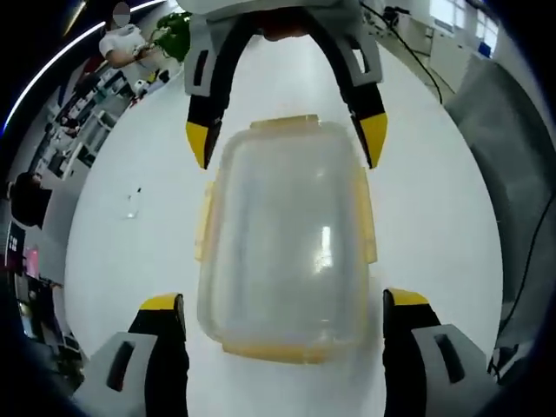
Depth to the white table located at (x=130, y=261), please.
[A] 21.2 centimetres
[B] 9.9 centimetres
[C] 2.2 centimetres
[D] 4.6 centimetres
Answer:
[A]
Estimate how far from the lens the container located at (x=287, y=234) is.
[A] 3.8 centimetres
[B] 8.2 centimetres
[C] 17.6 centimetres
[D] 1.8 centimetres
Answer:
[C]
I'm trying to figure out if the surface at (x=225, y=129) or the surface at (x=269, y=267) is closer to the camera. Which?
[A] the surface at (x=269, y=267)
[B] the surface at (x=225, y=129)
Answer:
[A]
How do the surface at (x=204, y=207) and the surface at (x=296, y=262) compare, which is closer to the camera?
[A] the surface at (x=296, y=262)
[B] the surface at (x=204, y=207)
Answer:
[A]
